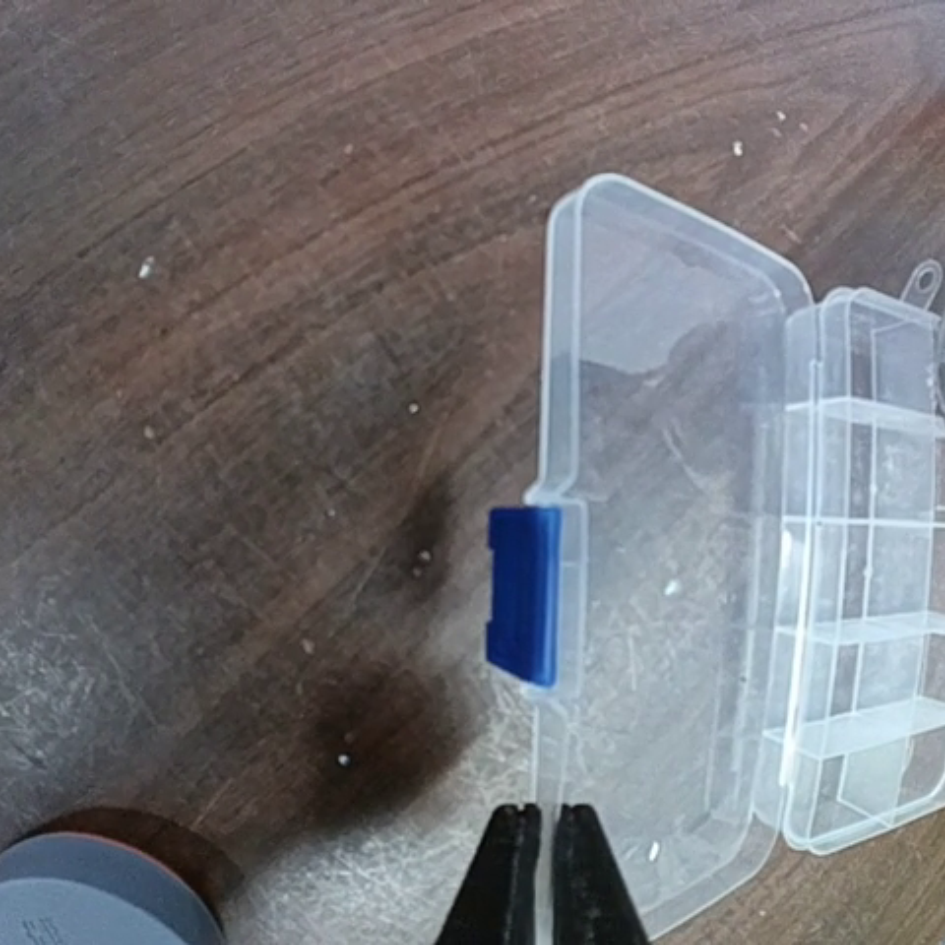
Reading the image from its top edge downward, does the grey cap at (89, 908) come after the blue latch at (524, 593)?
yes

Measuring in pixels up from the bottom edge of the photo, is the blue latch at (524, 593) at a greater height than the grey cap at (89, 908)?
yes

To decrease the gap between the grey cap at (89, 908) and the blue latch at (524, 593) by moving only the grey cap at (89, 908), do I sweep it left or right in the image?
right

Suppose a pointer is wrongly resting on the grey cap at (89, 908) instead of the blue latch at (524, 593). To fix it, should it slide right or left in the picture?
right

